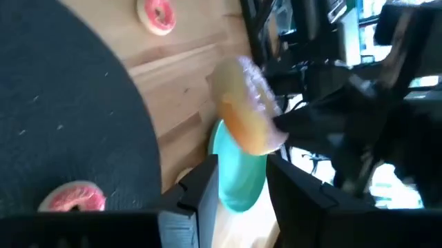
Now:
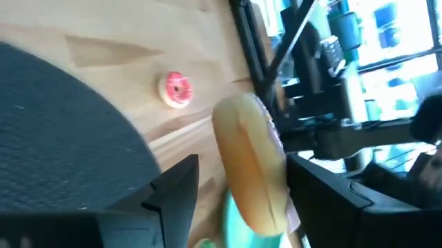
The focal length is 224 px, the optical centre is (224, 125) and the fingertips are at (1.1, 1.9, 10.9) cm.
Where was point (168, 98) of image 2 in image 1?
[148, 22]
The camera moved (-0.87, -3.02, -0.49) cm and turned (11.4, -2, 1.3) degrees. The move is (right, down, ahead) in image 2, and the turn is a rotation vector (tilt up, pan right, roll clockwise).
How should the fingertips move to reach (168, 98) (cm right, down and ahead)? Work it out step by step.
Same point in image 1: (148, 22)
Lens distortion: small
Without the rotation = (148, 22) rotated by (-11.4, 2, -1.3) degrees = (160, 74)
Parallax in y = 74 − 98 = -24 px
Pixels from centre = 74 − 125 = -51 px
Depth = (focal length × move down − pixels from centre × move ahead) / parallax = (224 × (-3.02) − (-51) × (-0.49)) / (-24) = (-676.48 − 24.99) / (-24) = -701.47 / (-24) = 29.2 cm
Right of the camera = (x − centre x) × depth / focal length = (168 − 224) × 29.2 / 224 = -7.3 cm
Down from the camera = (y − centre y) × depth / focal length = (98 − 125) × 29.2 / 224 = -3.5 cm
From the fingertips = (right, down, depth) − fingertips = (-7.3, -3.5, 29.2) − (1.1, 1.9, 10.9) = (-8.4, -5.4, 18.3) cm
Between the fingers? no
